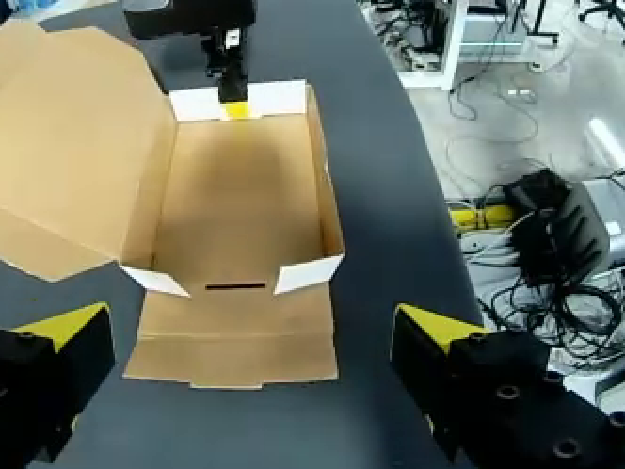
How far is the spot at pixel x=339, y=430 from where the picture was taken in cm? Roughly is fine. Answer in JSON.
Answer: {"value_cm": 23}
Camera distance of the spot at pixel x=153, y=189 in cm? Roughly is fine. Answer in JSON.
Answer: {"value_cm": 31}
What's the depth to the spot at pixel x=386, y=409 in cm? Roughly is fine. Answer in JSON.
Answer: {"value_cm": 24}
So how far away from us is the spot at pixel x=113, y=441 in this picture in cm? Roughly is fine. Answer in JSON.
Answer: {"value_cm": 22}
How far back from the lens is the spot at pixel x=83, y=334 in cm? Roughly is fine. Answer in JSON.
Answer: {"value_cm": 9}
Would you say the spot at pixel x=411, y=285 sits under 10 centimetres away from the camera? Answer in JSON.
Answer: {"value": false}
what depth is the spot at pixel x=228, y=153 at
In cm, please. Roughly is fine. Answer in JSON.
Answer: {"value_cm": 36}
